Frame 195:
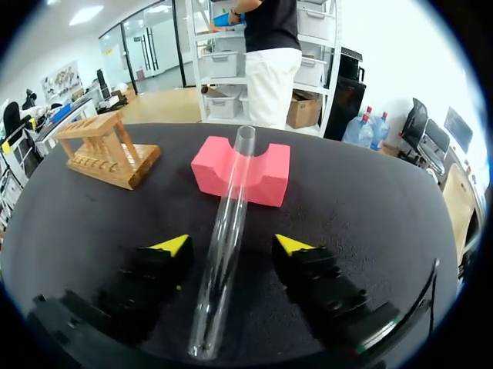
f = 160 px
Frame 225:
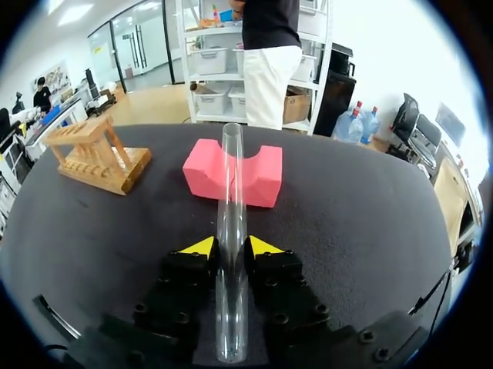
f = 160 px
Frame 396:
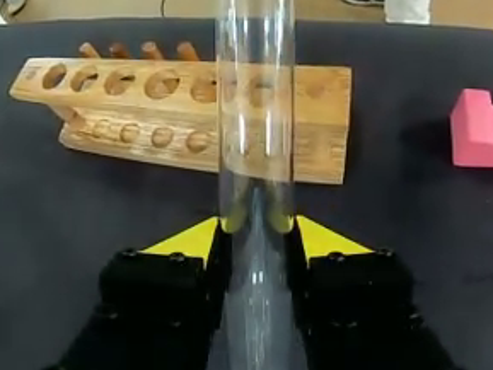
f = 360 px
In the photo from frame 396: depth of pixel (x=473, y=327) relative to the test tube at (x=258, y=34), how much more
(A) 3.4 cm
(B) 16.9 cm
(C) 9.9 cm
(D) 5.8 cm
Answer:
C
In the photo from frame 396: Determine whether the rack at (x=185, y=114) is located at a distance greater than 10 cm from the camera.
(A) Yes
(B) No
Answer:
A
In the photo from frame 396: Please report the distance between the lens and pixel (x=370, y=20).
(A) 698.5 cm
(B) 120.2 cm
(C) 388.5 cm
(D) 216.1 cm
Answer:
B
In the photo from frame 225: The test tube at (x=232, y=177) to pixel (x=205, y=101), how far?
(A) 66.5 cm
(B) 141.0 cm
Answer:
B
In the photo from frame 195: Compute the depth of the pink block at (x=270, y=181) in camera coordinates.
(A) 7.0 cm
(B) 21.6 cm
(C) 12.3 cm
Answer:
C
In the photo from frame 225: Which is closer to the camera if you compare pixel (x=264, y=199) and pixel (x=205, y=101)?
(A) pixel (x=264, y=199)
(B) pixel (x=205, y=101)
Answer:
A
